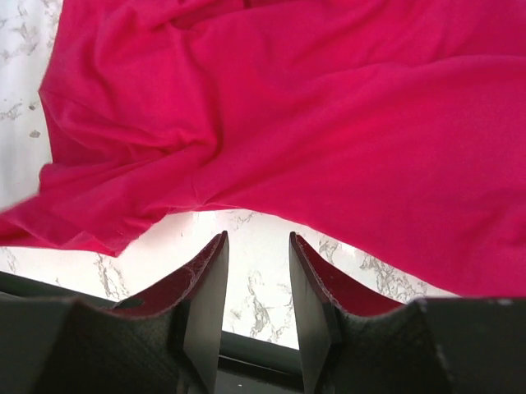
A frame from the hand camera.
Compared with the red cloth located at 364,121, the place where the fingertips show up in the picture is lower.
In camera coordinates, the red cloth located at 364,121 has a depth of 0.242m.
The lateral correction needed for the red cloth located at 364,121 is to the right.
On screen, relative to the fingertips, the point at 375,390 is lower.
